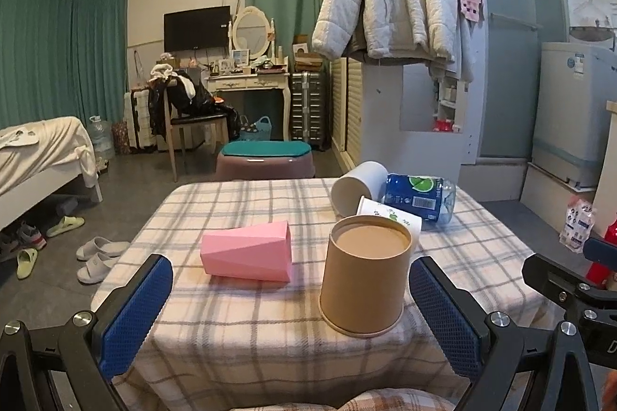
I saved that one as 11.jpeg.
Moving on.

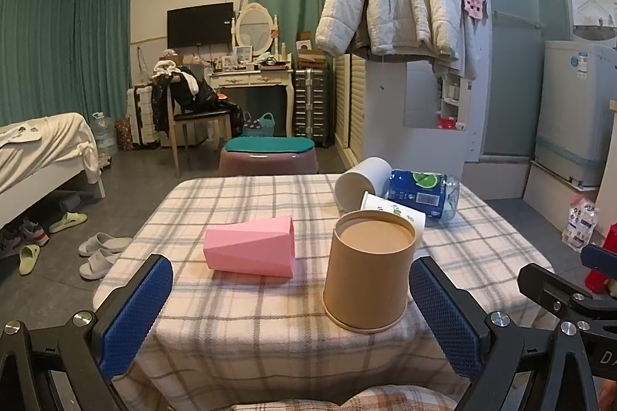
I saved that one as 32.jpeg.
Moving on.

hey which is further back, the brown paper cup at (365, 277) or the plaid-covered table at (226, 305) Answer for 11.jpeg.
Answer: plaid-covered table
